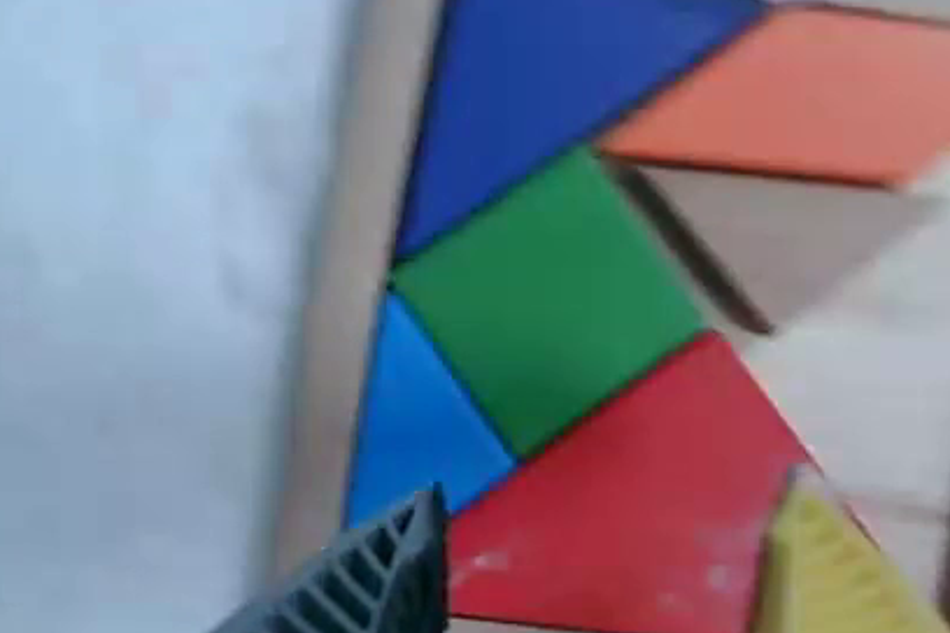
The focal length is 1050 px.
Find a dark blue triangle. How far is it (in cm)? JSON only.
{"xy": [550, 50], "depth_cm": 16.3}
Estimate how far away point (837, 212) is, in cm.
16.9
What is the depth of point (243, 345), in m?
0.167
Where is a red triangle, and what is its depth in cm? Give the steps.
Pixel: (625, 534)
Edge pixels: (538, 624), (795, 436)
Span in the image = sqrt((795 - 538)^2 + (624 - 436)^2) = 318 px
Actual span ≈ 5.0 cm
Depth = focal length * actual span / span in the image = 1050 * 5.0 / 318 = 16.5 cm
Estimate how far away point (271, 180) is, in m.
0.167
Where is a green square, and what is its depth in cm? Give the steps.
Pixel: (550, 301)
Edge pixels: (452, 368), (647, 232)
Span in the image = sqrt((647 - 452)^2 + (368 - 232)^2) = 238 px
Actual span ≈ 3.7 cm
Depth = focal length * actual span / span in the image = 1050 * 3.7 / 238 = 16.3 cm
